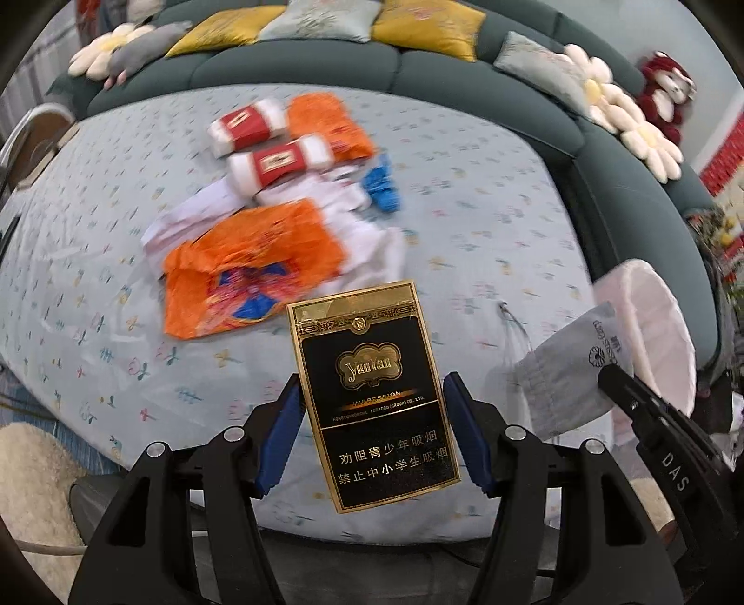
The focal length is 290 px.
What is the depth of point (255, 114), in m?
0.272
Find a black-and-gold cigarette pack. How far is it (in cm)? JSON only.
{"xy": [377, 396], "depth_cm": 10.8}
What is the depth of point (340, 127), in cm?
29.3
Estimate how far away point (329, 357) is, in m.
0.110
